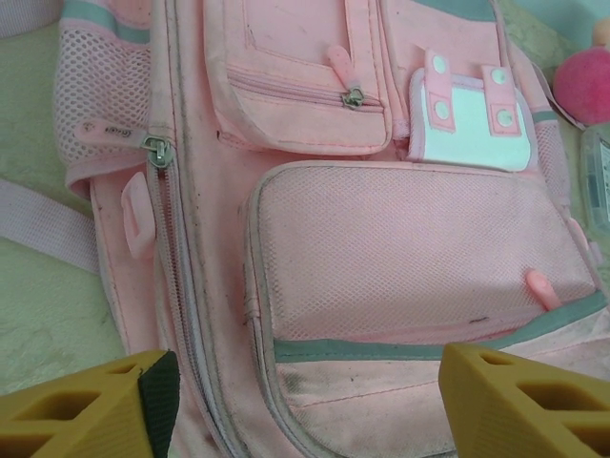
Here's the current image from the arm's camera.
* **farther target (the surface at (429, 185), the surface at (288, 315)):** the surface at (429, 185)
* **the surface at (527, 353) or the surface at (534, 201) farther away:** the surface at (534, 201)
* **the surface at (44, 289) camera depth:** 18.3 centimetres
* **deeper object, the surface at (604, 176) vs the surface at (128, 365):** the surface at (604, 176)
